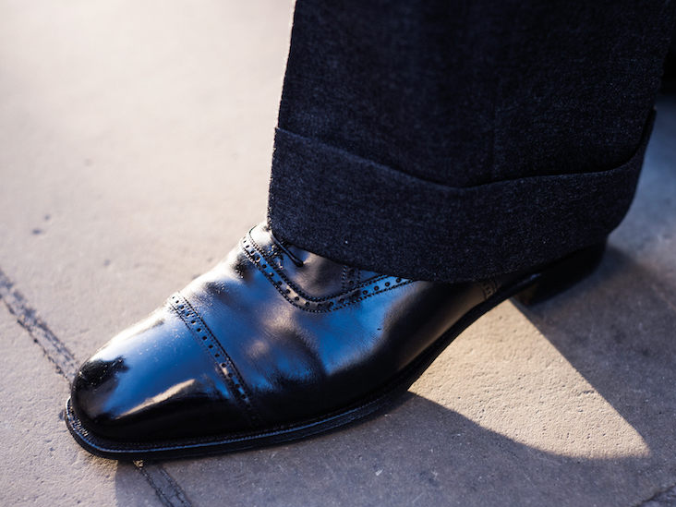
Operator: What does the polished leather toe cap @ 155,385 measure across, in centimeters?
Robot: 7.6 centimeters wide.
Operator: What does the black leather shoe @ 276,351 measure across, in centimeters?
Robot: 10.3 centimeters wide.
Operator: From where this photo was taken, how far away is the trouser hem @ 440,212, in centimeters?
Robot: Depth: 49.6 centimeters.
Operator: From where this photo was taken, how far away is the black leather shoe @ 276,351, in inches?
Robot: Around 20.3 inches.
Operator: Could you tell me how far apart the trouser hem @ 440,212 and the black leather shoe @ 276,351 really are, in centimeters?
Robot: Roughly 10.6 centimeters.
